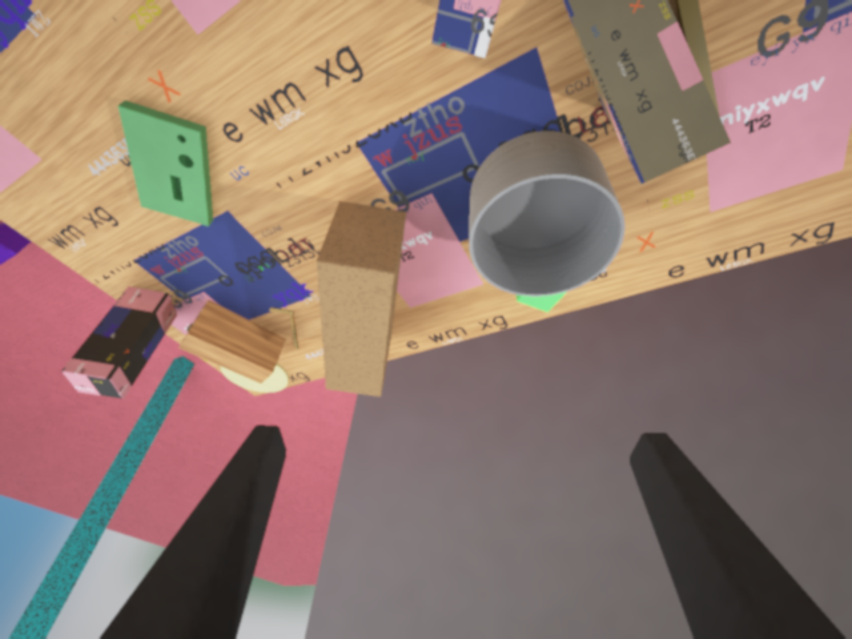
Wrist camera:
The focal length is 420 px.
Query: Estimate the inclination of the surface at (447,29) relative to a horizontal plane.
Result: 0°
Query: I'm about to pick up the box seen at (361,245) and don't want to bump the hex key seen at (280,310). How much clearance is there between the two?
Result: 5.2 centimetres
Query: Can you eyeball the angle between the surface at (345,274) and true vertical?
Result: 90°
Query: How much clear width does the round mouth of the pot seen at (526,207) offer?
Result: 9.9 centimetres
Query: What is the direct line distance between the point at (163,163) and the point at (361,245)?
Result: 16.8 centimetres
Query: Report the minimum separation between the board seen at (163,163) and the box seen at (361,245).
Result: 10.4 centimetres
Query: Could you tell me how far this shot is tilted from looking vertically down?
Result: 48°
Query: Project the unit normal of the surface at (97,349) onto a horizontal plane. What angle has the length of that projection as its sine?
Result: 90°
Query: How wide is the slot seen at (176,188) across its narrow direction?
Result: 0.8 centimetres
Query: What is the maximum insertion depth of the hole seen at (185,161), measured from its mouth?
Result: 0.7 centimetres
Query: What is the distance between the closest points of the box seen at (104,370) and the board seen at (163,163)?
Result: 11.9 centimetres
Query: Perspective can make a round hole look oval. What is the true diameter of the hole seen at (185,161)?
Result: 1.1 centimetres
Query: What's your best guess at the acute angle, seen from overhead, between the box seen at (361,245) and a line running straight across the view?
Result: 82°
